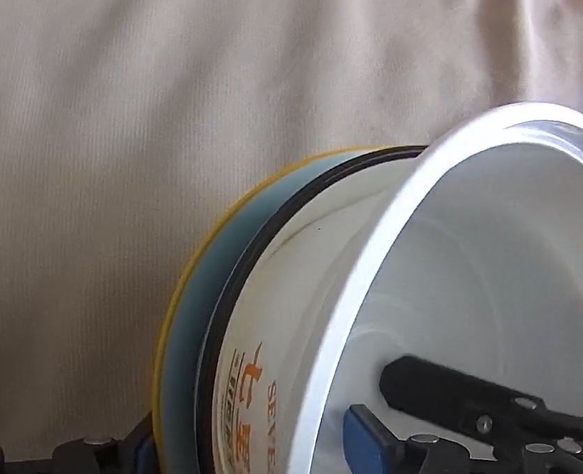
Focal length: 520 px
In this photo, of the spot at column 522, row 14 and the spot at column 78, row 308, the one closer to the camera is the spot at column 78, row 308.
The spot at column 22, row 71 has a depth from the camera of 8.5 inches.
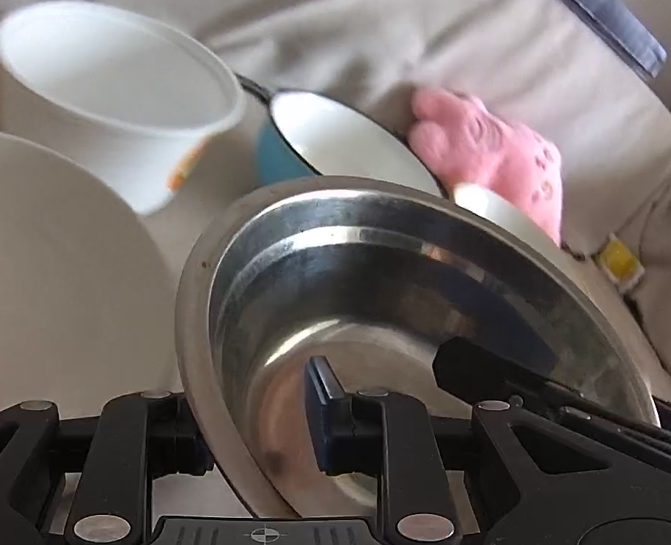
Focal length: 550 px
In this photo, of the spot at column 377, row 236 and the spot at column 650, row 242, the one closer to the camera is the spot at column 377, row 236.
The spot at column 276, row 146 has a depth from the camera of 13.0 inches.
